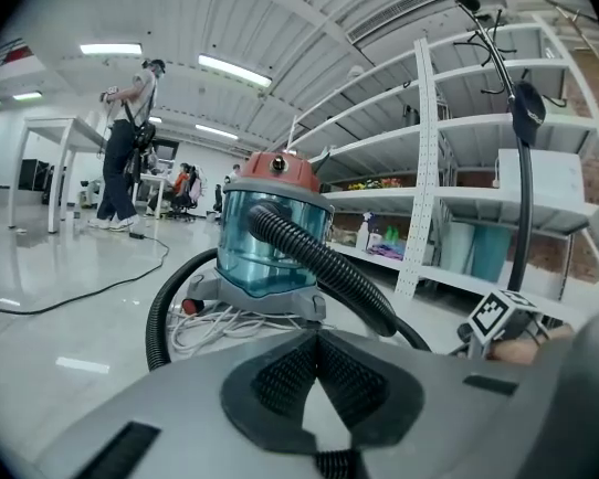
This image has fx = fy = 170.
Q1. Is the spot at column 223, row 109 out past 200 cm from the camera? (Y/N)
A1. Y.

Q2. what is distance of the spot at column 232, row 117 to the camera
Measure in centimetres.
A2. Estimated at 398.1 cm.

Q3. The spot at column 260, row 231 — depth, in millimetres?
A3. Depth: 200 mm.

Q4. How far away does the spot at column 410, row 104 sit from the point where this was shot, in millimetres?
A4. It's roughly 981 mm from the lens.

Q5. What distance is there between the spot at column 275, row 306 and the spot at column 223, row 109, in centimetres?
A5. About 520.8 cm.

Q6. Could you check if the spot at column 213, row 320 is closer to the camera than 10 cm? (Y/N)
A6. N.

